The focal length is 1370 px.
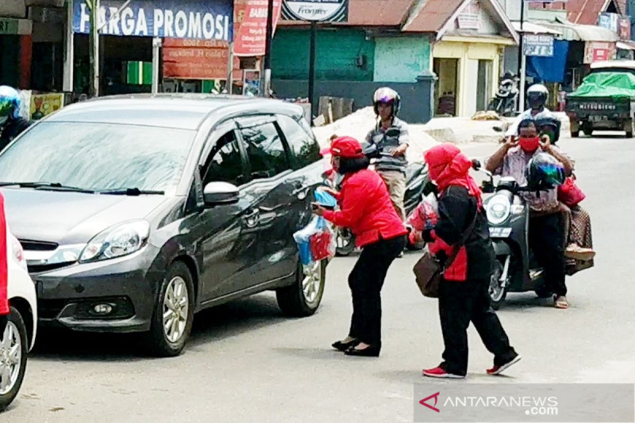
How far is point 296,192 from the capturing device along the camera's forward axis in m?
11.0

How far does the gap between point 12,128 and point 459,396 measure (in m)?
5.13

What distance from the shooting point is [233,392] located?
8195 millimetres

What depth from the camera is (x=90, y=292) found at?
28.5ft

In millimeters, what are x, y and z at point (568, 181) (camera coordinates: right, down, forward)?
(2236, -266, 12156)

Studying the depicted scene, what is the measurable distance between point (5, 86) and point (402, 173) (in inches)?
179

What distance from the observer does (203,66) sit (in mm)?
27672

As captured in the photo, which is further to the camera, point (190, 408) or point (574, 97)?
point (574, 97)

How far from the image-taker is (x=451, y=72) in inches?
1898

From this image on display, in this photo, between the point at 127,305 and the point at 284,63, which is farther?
the point at 284,63

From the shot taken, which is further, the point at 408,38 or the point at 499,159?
the point at 408,38

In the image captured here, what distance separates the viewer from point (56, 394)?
313 inches

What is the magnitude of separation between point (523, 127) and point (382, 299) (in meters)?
1.98

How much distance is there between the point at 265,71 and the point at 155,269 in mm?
17708

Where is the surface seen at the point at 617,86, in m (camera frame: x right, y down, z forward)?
(8.57, -3.58, 39.03)

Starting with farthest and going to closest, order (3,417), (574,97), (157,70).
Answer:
(574,97) > (157,70) > (3,417)

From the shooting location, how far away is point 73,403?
25.4ft

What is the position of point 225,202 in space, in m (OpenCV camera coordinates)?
(-0.64, -0.06, 9.52)

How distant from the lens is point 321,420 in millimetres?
7527

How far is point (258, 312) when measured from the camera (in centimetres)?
1151

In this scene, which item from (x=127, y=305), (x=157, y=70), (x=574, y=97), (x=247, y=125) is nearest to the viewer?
(x=127, y=305)

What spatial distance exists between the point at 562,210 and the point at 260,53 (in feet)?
58.1

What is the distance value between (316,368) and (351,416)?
4.78 ft
